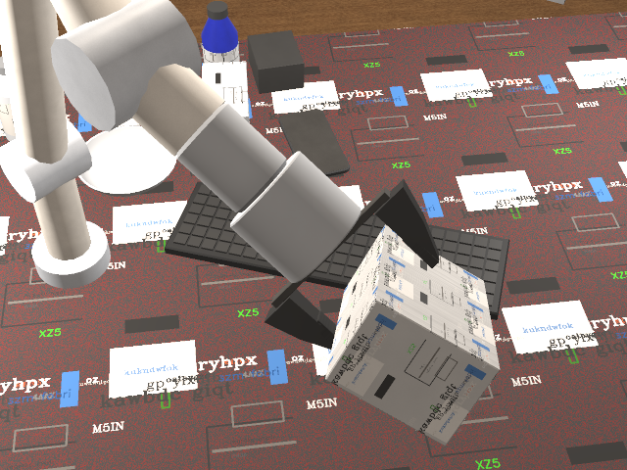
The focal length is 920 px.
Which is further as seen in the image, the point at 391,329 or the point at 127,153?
the point at 127,153

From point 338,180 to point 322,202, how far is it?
0.653m

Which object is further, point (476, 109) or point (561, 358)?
point (476, 109)

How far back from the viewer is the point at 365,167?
51.92 inches

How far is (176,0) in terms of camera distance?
2865 millimetres

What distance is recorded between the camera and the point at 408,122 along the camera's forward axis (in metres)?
1.387

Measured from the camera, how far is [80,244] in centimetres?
114.2

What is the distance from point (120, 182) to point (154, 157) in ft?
0.216

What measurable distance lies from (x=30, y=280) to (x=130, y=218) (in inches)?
6.20

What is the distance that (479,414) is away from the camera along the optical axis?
3.411 ft

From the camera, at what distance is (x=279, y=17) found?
2.806 m

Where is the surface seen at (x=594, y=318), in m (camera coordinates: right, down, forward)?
(0.347, 0.103, 1.134)

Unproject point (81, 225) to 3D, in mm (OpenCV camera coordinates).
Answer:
(-285, -11, 1128)

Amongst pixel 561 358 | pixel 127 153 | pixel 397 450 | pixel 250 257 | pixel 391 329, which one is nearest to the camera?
pixel 391 329

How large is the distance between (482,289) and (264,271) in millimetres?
477

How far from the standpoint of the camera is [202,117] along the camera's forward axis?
64.2 cm

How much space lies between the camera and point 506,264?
1178 mm
